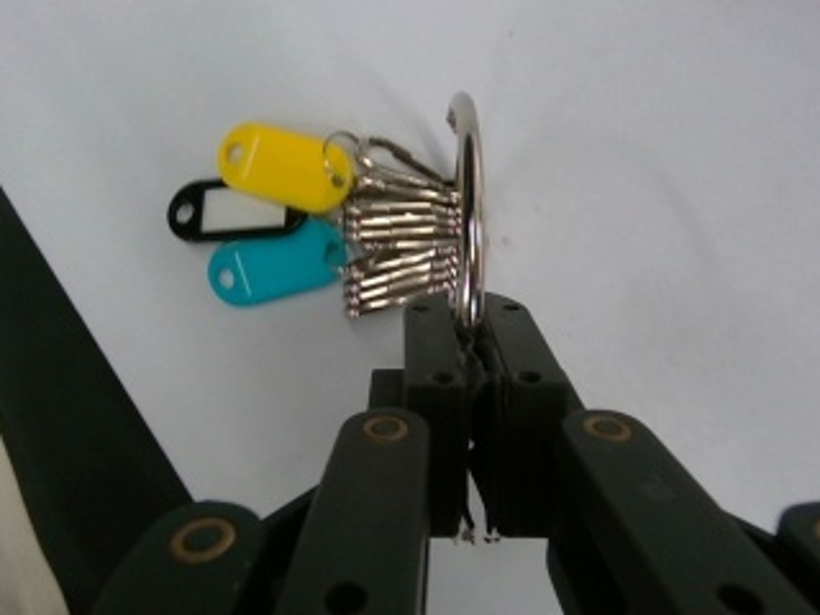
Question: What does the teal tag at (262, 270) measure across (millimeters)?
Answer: 19 millimeters

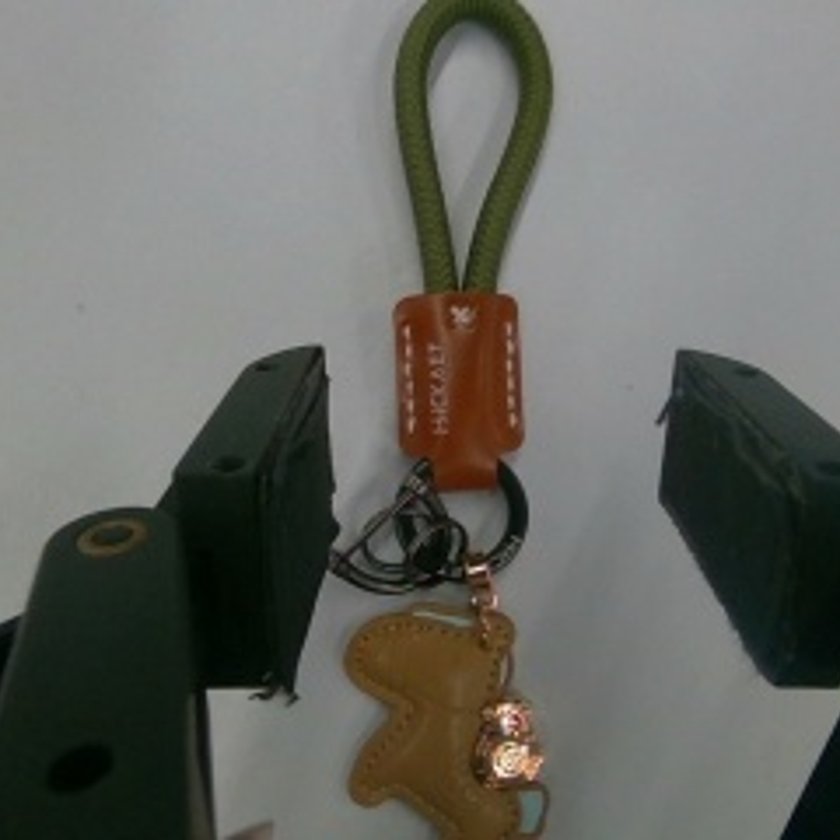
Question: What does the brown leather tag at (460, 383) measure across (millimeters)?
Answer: 24 millimeters

